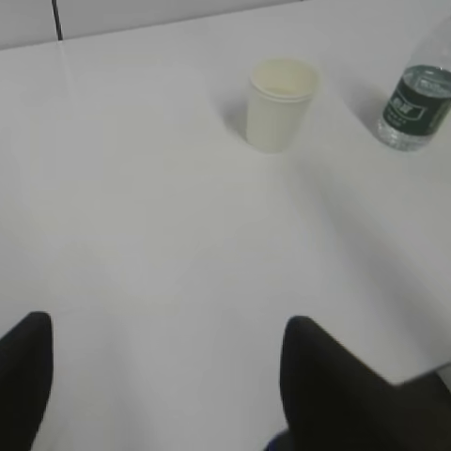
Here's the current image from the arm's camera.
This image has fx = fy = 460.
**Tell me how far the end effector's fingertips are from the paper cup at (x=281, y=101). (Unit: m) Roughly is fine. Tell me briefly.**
0.38 meters in a straight line.

